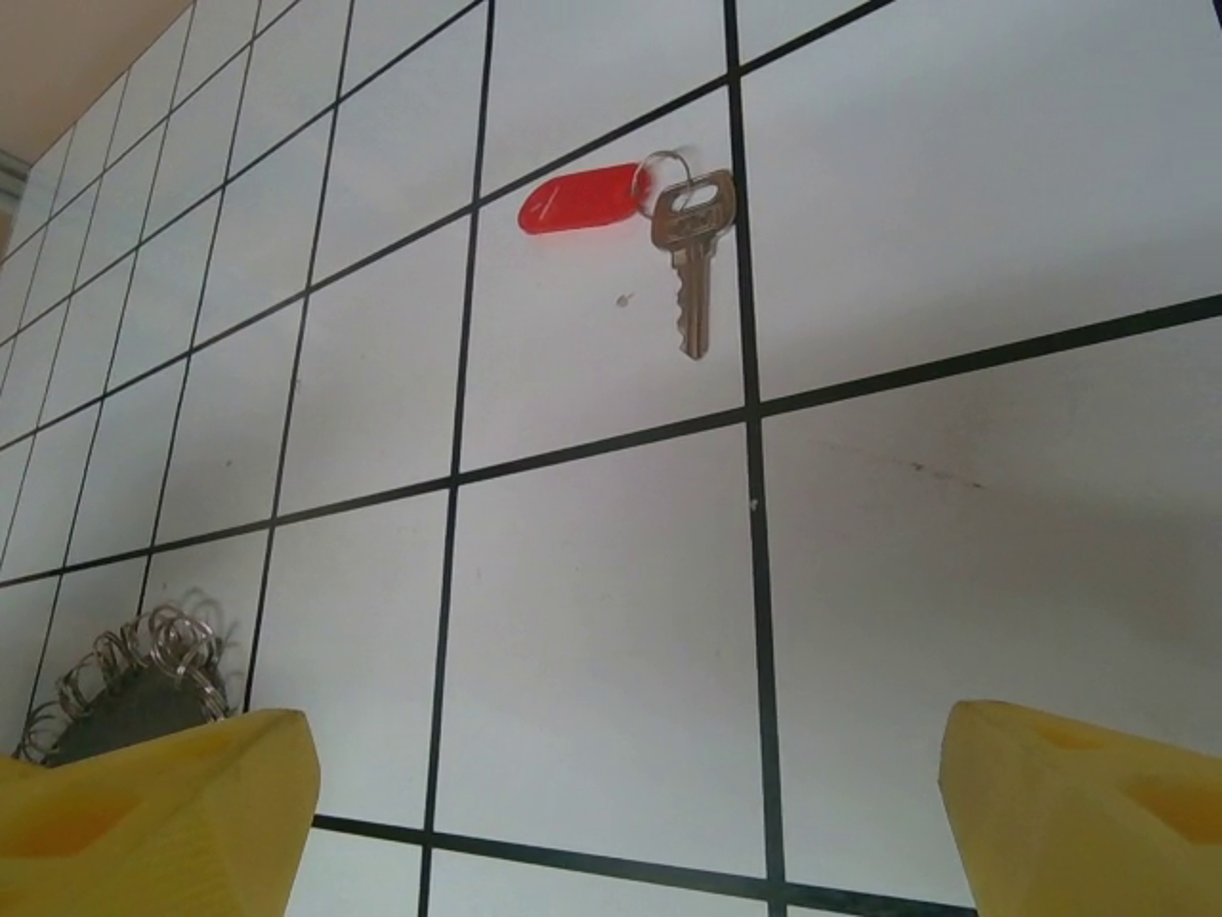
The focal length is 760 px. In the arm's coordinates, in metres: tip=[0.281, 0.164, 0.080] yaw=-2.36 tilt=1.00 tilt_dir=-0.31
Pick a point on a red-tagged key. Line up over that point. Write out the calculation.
Red-tagged key: pixel (600, 195)
Going straight down, the gripper lands at: (837, 748)
Error right in the picture ~ -0.050 m
Error up in the picture ~ 0.155 m
Picture right, in the arm's axes = (cos(yaw), sin(yaw)) = (cos(-2.36), sin(-2.36)) = (-0.710, -0.704)
Picture up, in the arm's axes = (-sin(yaw), cos(yaw)) = (0.704, -0.710)
Move = error right * picture right + error up * picture up = -0.050 * (-0.710, -0.704) + 0.155 * (0.704, -0.710) = (0.145, -0.075) m
New position = tip + move = (0.281, 0.164) + (0.145, -0.075) = (0.426, 0.089) m
Length of the move = sqrt(0.145**2 + (-0.075)**2) = 0.163 m
Already lined up (within 0.02 m)? 0.163 >= 0.02, so no
